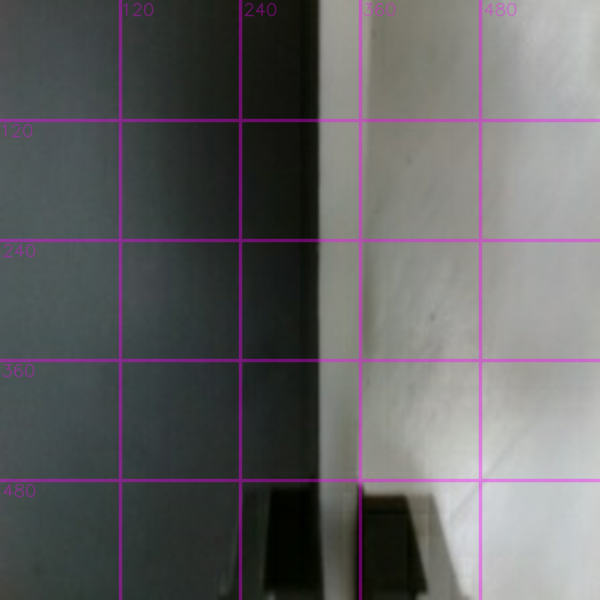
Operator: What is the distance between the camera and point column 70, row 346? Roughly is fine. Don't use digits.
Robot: Four inches
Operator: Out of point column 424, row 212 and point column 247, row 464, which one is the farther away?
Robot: Point column 247, row 464
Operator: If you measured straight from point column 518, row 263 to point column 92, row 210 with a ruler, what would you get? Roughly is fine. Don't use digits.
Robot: Four inches
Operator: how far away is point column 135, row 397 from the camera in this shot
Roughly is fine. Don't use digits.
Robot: Five inches
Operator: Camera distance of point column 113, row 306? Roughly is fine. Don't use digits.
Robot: Four inches
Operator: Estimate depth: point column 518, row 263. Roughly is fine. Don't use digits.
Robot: Four inches
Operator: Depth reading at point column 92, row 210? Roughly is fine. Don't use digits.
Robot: Four inches
